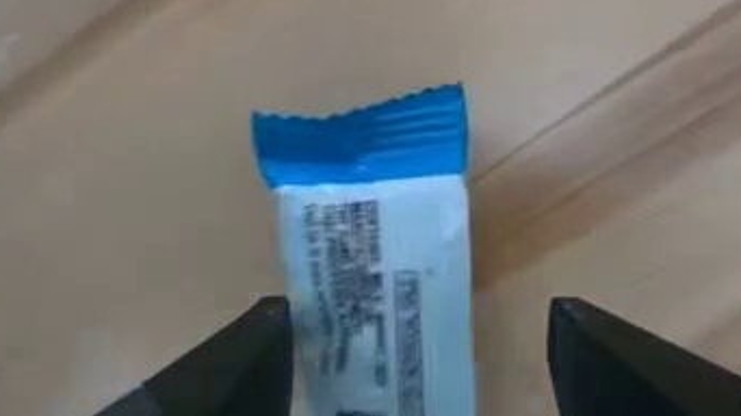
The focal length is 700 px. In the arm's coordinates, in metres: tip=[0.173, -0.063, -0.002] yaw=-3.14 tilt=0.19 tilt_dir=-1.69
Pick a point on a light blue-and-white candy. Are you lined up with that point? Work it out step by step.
Light blue-and-white candy: at (375, 352)
Where the gripper would land: (424, 326)
Gap right in the image: about -0.008 m
Gap up in the image: about -0.004 m
Image right, in the arm's axes = (cos(yaw), sin(yaw)) = (cos(-3.14), sin(-3.14)) = (-1.000, -0.002)
Image up, in the arm's axes = (-sin(yaw), cos(yaw)) = (0.002, -1.000)
Move = gap right * image right + gap up * image up = -0.008 * (-1.000, -0.002) + (-0.004) * (0.002, -1.000) = (0.008, 0.004) m
New position = tip + move = (0.173, -0.063) + (0.008, 0.004) = (0.181, -0.059) m
Length of the move = sqrt(0.008^2 + 0.004^2) = 0.009 m
Lined up (within 0.02 m)? 0.009 < 0.02, so yes
